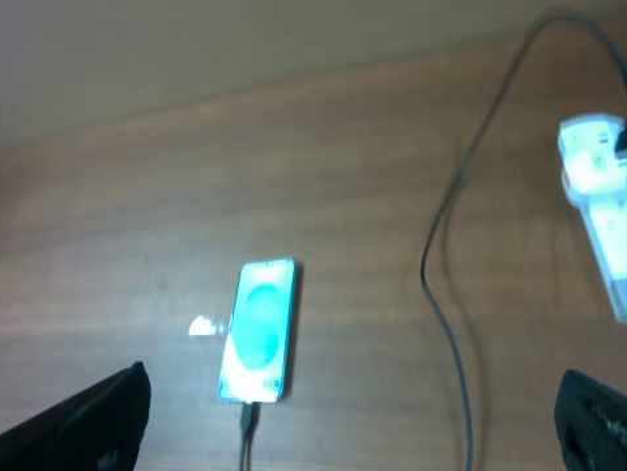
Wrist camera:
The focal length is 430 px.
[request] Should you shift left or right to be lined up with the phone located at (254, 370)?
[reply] left
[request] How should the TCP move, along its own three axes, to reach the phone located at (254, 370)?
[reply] Left: 3.9 in; down: 8.8 in; forward: 9.8 in.
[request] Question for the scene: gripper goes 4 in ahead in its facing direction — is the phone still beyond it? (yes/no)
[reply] Yes.
